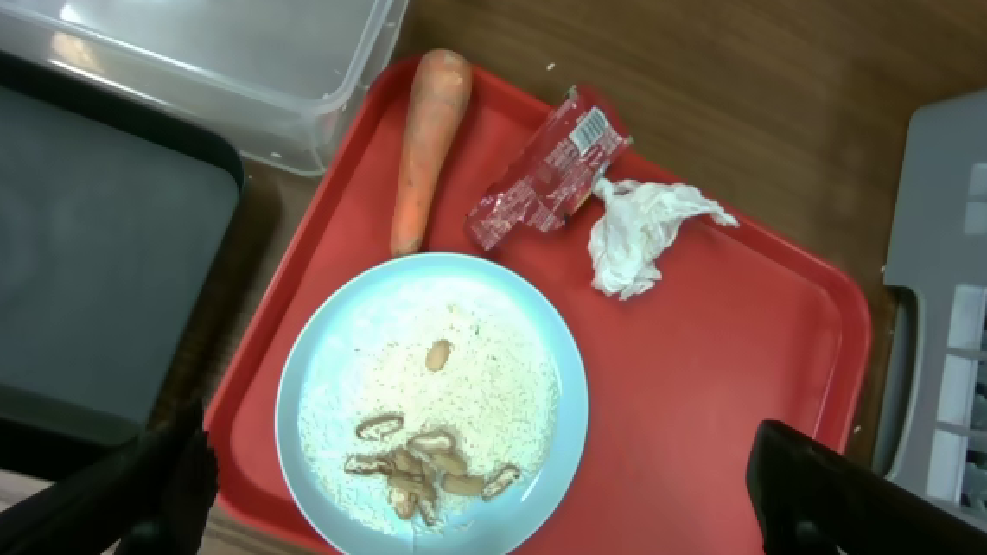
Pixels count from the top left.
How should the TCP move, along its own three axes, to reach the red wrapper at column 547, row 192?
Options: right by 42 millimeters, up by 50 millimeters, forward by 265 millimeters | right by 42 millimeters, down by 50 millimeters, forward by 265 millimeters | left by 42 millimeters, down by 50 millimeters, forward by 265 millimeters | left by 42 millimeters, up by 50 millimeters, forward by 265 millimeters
right by 42 millimeters, down by 50 millimeters, forward by 265 millimeters
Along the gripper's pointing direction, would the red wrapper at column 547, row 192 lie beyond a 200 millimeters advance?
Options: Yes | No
Yes
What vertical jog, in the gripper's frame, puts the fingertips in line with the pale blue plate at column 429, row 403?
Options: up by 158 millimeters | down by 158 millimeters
down by 158 millimeters
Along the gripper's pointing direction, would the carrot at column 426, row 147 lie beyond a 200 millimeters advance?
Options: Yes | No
Yes
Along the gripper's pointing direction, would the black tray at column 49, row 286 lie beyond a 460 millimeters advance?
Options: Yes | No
No
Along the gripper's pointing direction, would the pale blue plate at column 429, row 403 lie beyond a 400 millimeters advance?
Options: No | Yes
No
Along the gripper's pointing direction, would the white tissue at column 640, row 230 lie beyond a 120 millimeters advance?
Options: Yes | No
Yes
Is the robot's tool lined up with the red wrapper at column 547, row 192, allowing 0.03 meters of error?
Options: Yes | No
No
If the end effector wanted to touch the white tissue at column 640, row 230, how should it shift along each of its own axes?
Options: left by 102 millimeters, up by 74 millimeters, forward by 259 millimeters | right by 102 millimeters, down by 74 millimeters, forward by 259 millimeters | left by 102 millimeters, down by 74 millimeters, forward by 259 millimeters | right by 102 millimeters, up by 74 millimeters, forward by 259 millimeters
right by 102 millimeters, down by 74 millimeters, forward by 259 millimeters
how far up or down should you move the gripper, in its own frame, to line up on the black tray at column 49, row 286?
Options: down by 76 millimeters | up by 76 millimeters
down by 76 millimeters
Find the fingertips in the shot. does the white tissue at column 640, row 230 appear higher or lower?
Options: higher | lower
higher
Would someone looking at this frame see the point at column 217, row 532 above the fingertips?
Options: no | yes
no
